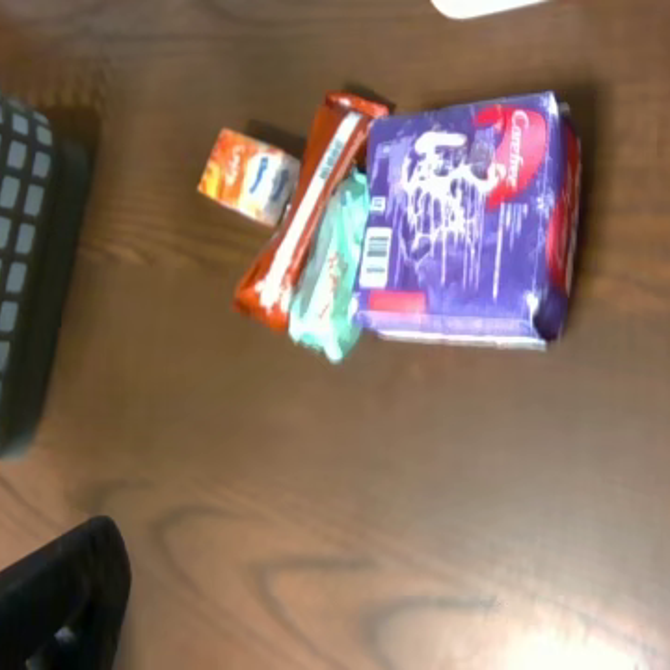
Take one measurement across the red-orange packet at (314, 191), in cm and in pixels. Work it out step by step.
Actual size ≈ 17.2 cm
Edges: (256, 317), (359, 98)
Size in pixels = √((359 − 256)² + (317 − 98)²) = 242 px
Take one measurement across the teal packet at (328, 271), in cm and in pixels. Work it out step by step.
Actual size ≈ 10.2 cm
Edges: (323, 350), (333, 194)
Size in pixels = √((333 − 323)² + (350 − 194)²) = 156 px
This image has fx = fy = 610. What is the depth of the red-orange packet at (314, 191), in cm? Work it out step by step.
Distance from the camera = focal length × actual size ÷ size in pixels = 610 × 17.2 ÷ 242 = 43.4 cm
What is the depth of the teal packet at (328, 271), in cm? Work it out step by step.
Distance from the camera = focal length × actual size ÷ size in pixels = 610 × 10.2 ÷ 156 = 39.9 cm
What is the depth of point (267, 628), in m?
0.423
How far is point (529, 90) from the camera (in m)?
0.382
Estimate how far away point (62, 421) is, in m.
0.570
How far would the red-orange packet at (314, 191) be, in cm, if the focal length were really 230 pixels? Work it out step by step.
Distance from the camera = focal length × actual size ÷ size in pixels = 230 × 17.2 ÷ 242 = 16.3 cm
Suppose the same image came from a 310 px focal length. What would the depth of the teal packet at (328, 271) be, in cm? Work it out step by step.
Distance from the camera = focal length × actual size ÷ size in pixels = 310 × 10.2 ÷ 156 = 20.3 cm
